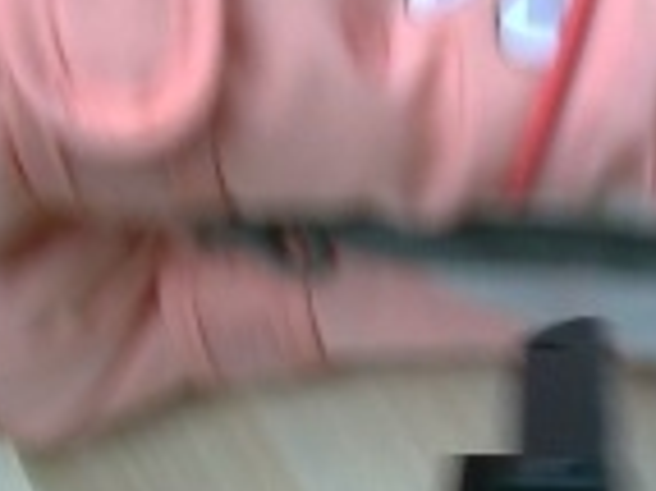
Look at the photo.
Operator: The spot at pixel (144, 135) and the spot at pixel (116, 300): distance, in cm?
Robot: Estimated: 4 cm.
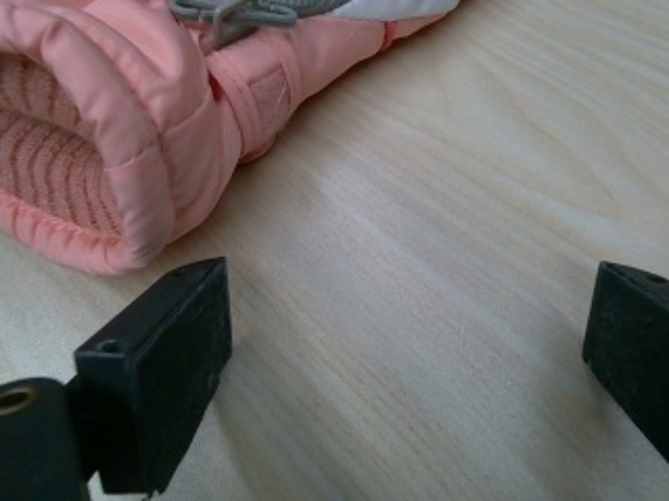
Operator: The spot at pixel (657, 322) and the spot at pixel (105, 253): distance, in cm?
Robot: Estimated: 11 cm.
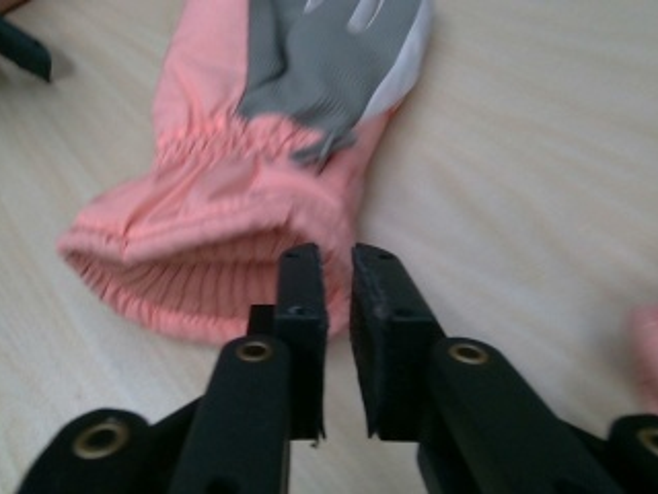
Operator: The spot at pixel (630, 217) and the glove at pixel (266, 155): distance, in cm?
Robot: Estimated: 13 cm.
